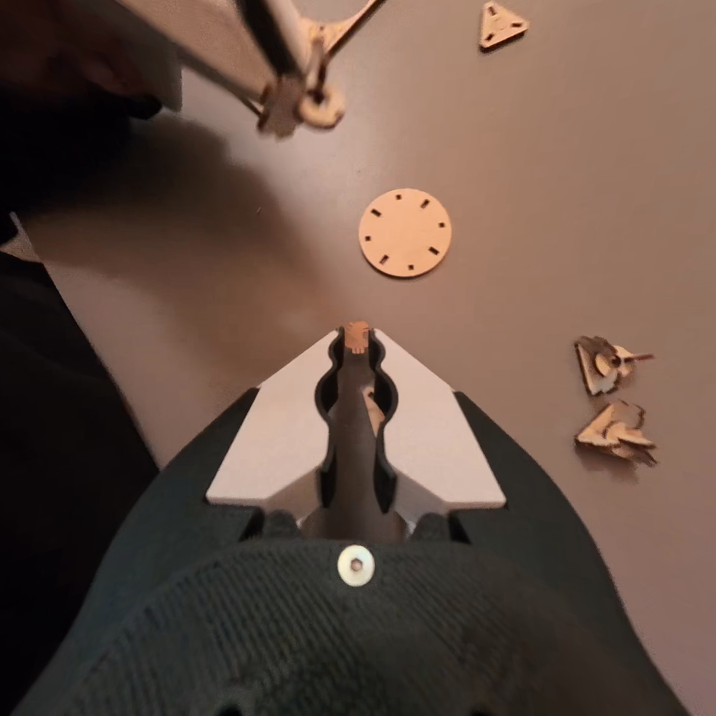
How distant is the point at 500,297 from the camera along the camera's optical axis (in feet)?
0.562

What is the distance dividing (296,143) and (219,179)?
0.053m

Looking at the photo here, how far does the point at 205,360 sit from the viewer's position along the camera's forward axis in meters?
0.177

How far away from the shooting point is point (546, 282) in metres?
0.170

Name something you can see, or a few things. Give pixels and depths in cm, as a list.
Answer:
- grey table (542, 194): 17.5 cm
- assembly (310, 104): 8.9 cm
- round slotted wooden disc (405, 233): 17.5 cm

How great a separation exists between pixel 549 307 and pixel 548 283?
0.014m

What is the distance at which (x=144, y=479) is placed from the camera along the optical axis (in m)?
0.166

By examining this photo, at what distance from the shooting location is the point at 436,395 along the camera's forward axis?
0.092 meters

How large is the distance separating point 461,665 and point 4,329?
228 mm

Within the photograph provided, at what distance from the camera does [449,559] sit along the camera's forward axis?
51mm

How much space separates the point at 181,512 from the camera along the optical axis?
6.1 centimetres

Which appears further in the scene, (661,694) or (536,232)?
(536,232)

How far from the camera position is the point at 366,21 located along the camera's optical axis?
0.190 metres

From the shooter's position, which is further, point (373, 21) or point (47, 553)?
point (373, 21)

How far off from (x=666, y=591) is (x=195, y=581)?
226 millimetres

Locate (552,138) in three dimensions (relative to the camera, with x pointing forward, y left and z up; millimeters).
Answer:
(177, -115, 130)

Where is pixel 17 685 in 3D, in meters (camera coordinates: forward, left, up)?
(0.113, 0.128, -0.123)

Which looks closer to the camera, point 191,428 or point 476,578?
point 476,578
